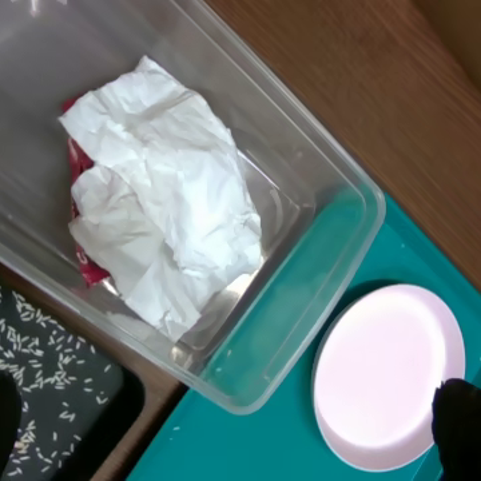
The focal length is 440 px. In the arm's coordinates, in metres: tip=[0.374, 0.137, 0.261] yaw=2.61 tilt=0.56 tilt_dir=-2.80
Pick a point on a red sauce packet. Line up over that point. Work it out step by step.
Red sauce packet: at (84, 261)
Going straight down, the gripper lands at: (109, 278)
Offset right in the picture ≈ -0.016 m
Offset up in the picture ≈ 0.011 m
Picture right, in the arm's axes = (cos(yaw), sin(yaw)) = (cos(2.61), sin(2.61)) = (-0.862, 0.507)
Picture up, in the arm's axes = (-sin(yaw), cos(yaw)) = (-0.507, -0.862)
Move = offset right * picture right + offset up * picture up = -0.016 * (-0.862, 0.507) + 0.011 * (-0.507, -0.862) = (0.008, -0.018) m
Goal = tip + move = (0.374, 0.137) + (0.008, -0.018) = (0.382, 0.119) m
Distance to move = sqrt(0.008^2 + (-0.018)^2) = 0.01970 m
Lined up already (within 0.02 m)? 0.01970 < 0.02, so yes
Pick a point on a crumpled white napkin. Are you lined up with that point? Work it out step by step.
Crumpled white napkin: at (167, 194)
Going straight down, the gripper lands at: (109, 278)
Offset right in the picture ≈ 0.038 m
Offset up in the picture ≈ 0.058 m
Picture right, in the arm's axes = (cos(yaw), sin(yaw)) = (cos(2.61), sin(2.61)) = (-0.862, 0.507)
Picture up, in the arm's axes = (-sin(yaw), cos(yaw)) = (-0.507, -0.862)
Move = offset right * picture right + offset up * picture up = 0.038 * (-0.862, 0.507) + 0.058 * (-0.507, -0.862) = (-0.062, -0.031) m
Goal = tip + move = (0.374, 0.137) + (-0.062, -0.031) = (0.312, 0.106) m
Distance to move = sqrt((-0.062)^2 + (-0.031)^2) = 0.069 m
Lined up (within 0.02 m)? 0.069 >= 0.02, so no
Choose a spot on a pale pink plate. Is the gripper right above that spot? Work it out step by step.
Pale pink plate: at (388, 374)
Going straight down, the gripper lands at: (109, 278)
Offset right in the picture ≈ 0.282 m
Offset up in the picture ≈ -0.113 m
Picture right, in the arm's axes = (cos(yaw), sin(yaw)) = (cos(2.61), sin(2.61)) = (-0.862, 0.507)
Picture up, in the arm's axes = (-sin(yaw), cos(yaw)) = (-0.507, -0.862)
Move = offset right * picture right + offset up * picture up = 0.282 * (-0.862, 0.507) + (-0.113) * (-0.507, -0.862) = (-0.186, 0.240) m
Goal = tip + move = (0.374, 0.137) + (-0.186, 0.240) = (0.188, 0.377) m
Distance to move = sqrt((-0.186)^2 + 0.240^2) = 0.304 m
Lined up (within 0.02 m)? 0.304 >= 0.02, so no
